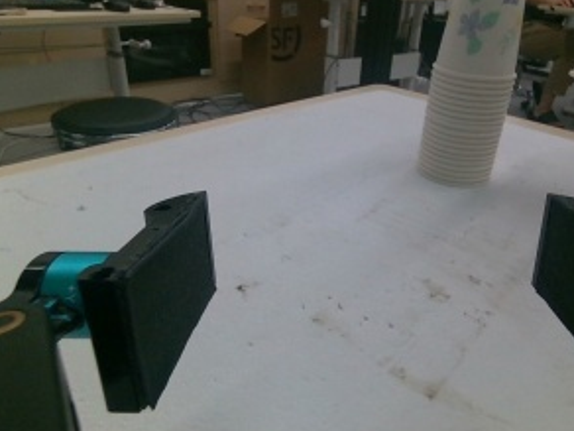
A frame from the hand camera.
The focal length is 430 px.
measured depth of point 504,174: 414mm
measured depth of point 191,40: 2725mm
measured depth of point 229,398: 190mm
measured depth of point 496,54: 327mm
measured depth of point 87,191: 360mm
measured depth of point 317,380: 198mm
